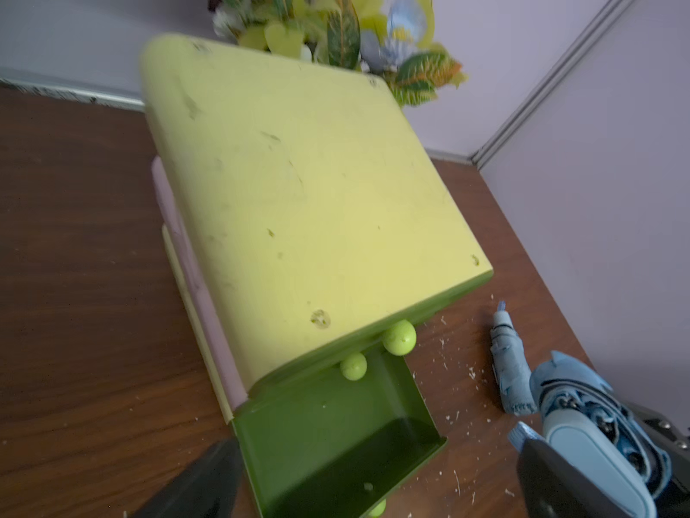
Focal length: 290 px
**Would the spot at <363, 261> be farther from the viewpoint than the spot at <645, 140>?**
No

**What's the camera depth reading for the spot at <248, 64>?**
~20.8 centimeters

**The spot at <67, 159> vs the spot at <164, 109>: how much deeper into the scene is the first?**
~20.2 centimeters

